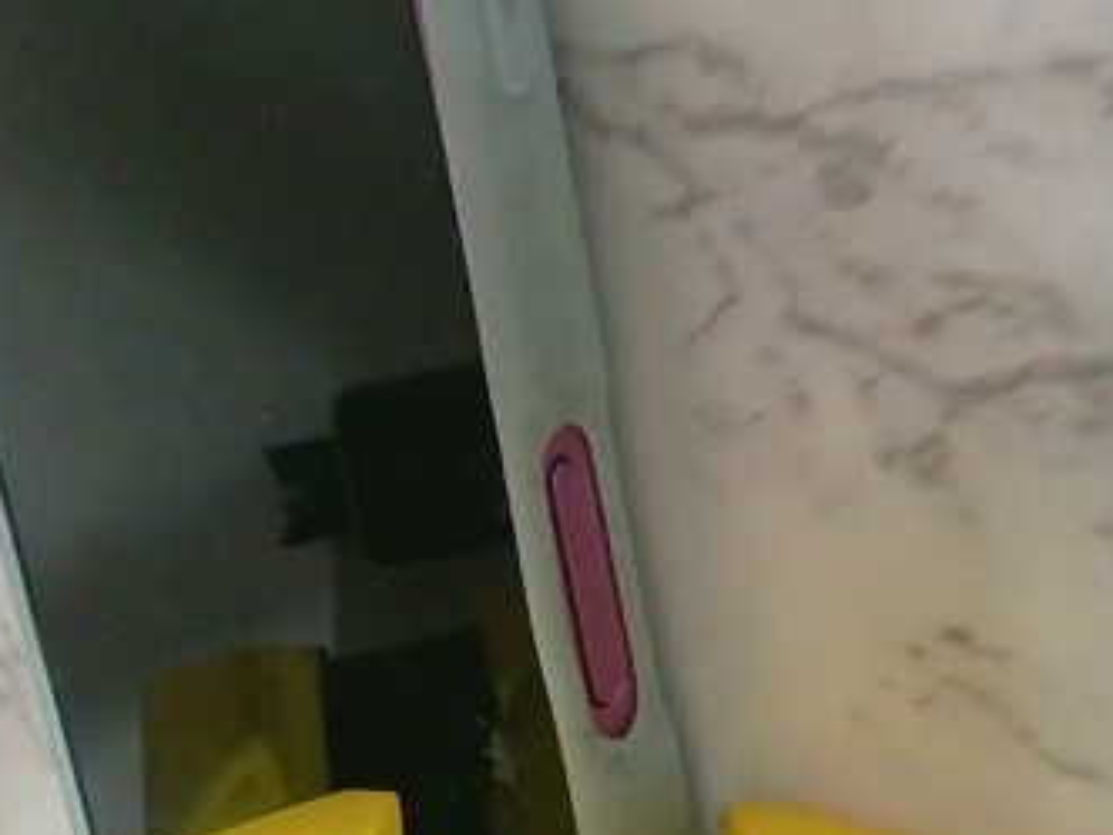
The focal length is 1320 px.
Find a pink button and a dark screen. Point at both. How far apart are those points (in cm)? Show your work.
Pink button: at (591, 625), depth: about 8.8 cm
Dark screen: at (119, 212), depth: about 10.9 cm
Gap in the image plane: about 4.9 cm
Depth gap = 10.9 - 8.8 = 2.1 cm
Distance = sqrt(gap in the image plane^2 + depth gap^2) = sqrt(4.9^2 + 2.1^2) = 5.3 cm
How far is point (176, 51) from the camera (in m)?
0.100
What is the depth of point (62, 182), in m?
0.113
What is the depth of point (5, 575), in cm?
15.7
